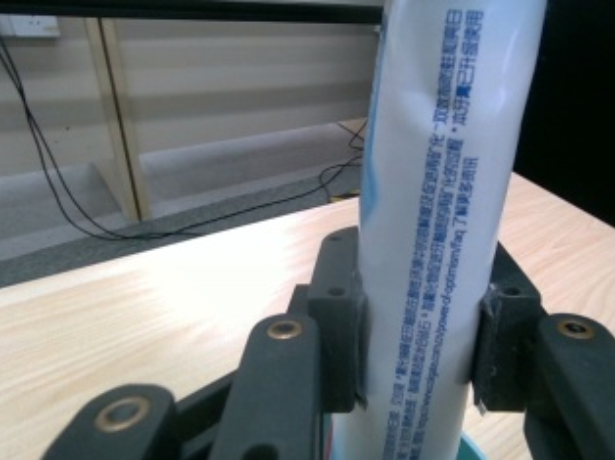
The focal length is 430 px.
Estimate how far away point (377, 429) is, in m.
0.087
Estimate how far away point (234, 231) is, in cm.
39.3
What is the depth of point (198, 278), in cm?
33.7
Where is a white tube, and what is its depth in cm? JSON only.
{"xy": [459, 44], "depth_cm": 6.3}
